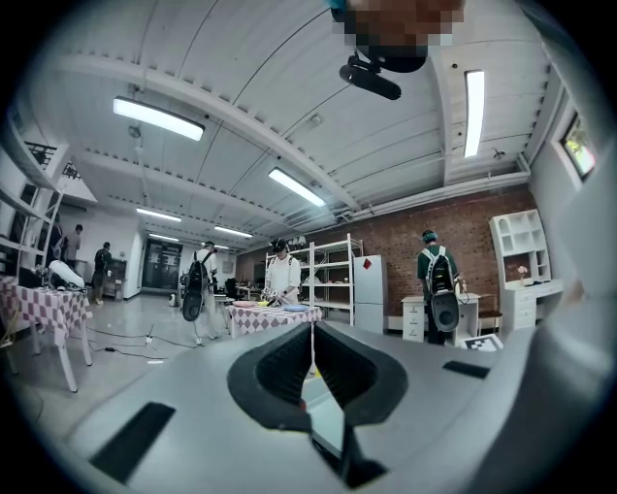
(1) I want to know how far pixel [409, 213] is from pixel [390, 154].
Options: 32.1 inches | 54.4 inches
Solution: 54.4 inches
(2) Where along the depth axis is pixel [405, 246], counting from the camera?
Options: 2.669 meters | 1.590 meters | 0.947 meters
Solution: 2.669 meters
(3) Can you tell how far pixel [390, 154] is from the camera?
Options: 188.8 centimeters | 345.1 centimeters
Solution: 188.8 centimeters
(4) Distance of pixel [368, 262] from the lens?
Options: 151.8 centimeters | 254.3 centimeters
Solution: 254.3 centimeters
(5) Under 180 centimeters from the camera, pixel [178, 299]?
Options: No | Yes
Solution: No
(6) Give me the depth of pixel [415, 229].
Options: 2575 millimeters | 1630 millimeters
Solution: 2575 millimeters
